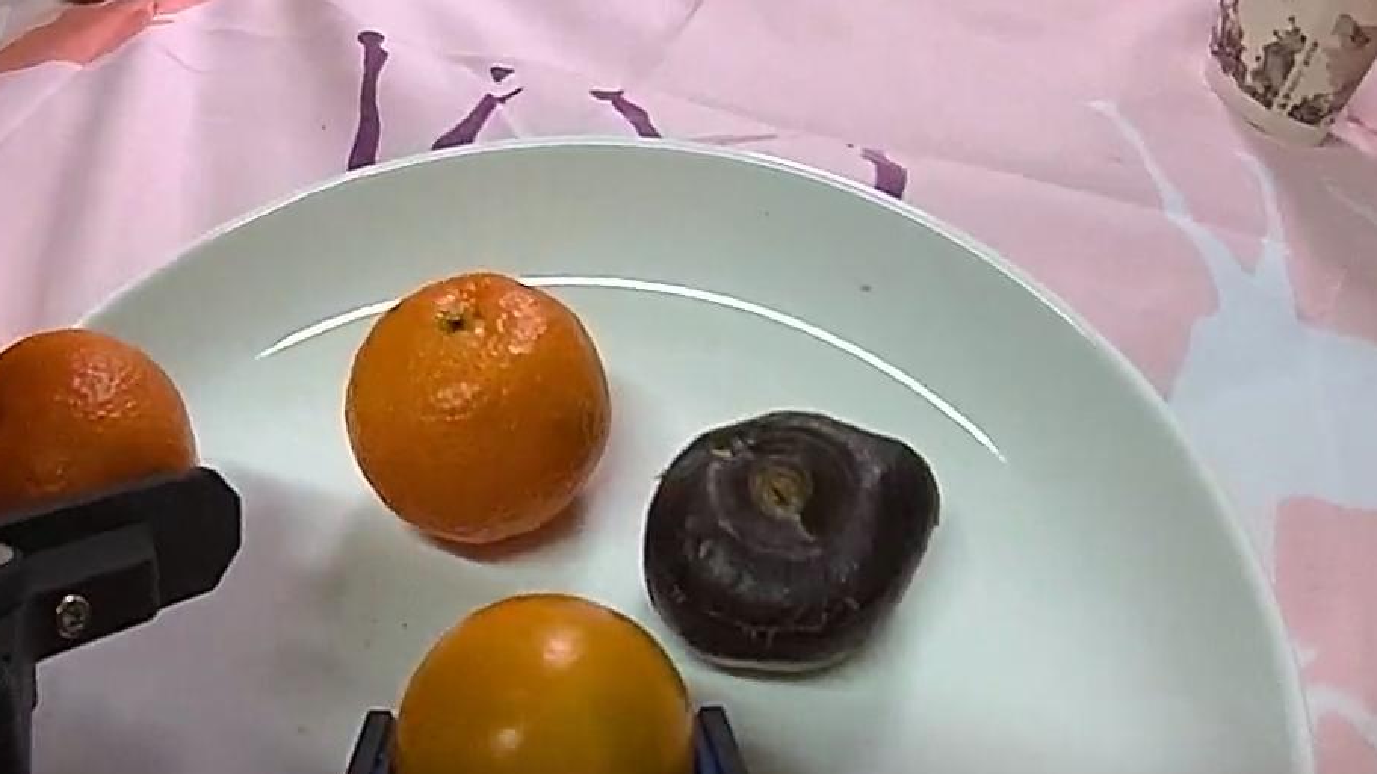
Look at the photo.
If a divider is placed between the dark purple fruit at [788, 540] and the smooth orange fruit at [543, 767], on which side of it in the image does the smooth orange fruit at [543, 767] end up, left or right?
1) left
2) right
1) left
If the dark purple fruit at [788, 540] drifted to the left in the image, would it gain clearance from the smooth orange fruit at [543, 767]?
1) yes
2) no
2) no
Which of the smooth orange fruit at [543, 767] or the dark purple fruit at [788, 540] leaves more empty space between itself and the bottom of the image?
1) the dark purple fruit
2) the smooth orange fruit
1) the dark purple fruit
